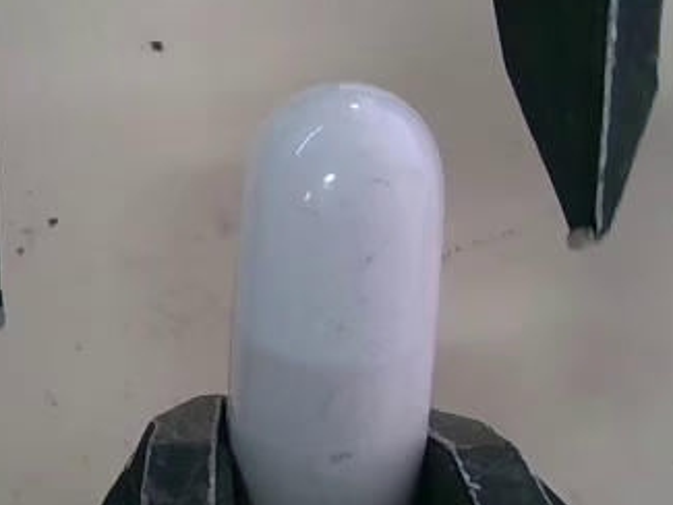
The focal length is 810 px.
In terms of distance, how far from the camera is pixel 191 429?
0.081 m

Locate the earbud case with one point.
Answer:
[336, 301]

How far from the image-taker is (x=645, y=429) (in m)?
0.158

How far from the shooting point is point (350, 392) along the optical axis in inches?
2.99

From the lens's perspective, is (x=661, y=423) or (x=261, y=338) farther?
(x=661, y=423)

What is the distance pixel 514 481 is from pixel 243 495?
2.7cm

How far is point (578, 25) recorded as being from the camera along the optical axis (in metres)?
0.106

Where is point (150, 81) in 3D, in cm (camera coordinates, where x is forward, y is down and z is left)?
(18.9, -3.9, 4.3)

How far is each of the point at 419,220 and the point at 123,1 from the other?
0.145 metres

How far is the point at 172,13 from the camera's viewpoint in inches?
7.75

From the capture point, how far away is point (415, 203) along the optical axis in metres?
0.080

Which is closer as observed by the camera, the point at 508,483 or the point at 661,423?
the point at 508,483

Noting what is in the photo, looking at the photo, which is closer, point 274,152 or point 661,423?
point 274,152

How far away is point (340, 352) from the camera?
0.076 m

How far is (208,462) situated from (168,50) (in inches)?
5.45

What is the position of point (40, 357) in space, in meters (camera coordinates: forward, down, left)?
(0.159, 0.021, 0.060)

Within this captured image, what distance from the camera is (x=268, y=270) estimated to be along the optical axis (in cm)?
7.8
